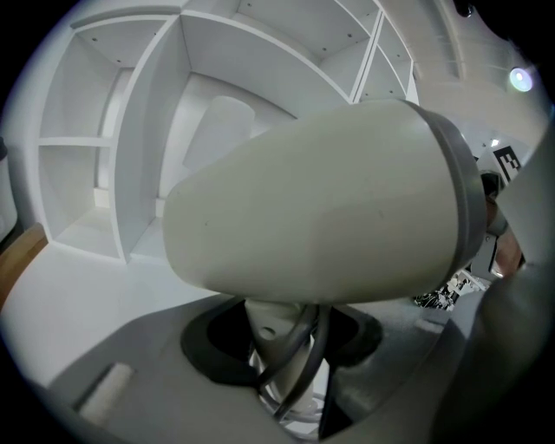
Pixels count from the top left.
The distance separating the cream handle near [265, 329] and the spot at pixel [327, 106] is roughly 17.8 inches.
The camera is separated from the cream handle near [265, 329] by 2.6 inches.
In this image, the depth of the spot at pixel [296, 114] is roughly 15.2 inches.
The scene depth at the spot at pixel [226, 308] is 2.4 inches.
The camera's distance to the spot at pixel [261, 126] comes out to 15.1 inches.
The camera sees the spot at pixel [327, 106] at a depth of 10.5 inches.
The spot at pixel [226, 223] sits 2.0 inches from the camera.
